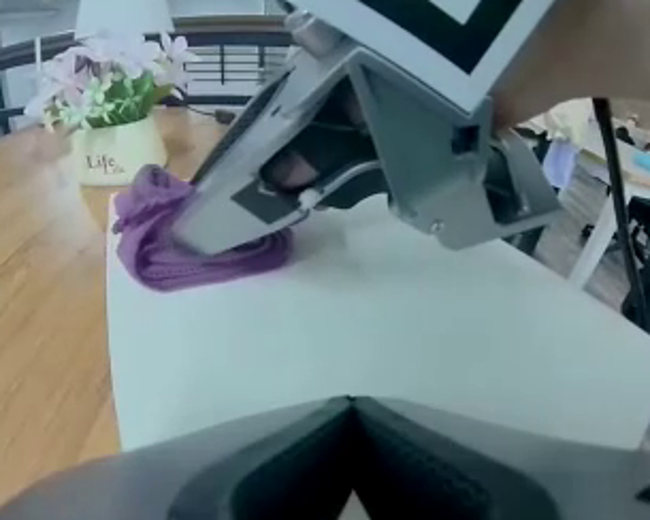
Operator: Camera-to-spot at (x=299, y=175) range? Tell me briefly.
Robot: Maybe 4.3 inches.
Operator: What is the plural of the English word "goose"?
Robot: Geese
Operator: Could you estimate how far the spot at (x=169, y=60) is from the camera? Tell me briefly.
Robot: The camera is 13.5 inches from the spot at (x=169, y=60).
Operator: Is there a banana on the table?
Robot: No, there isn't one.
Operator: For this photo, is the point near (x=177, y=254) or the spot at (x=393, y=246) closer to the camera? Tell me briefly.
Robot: The point near (x=177, y=254).
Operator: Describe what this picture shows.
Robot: A hand-held gripper presses on a folded purple cloth on a white board on a wooden table, with a pot of flowers nearby and another gripper's jaws at the bottom edge.
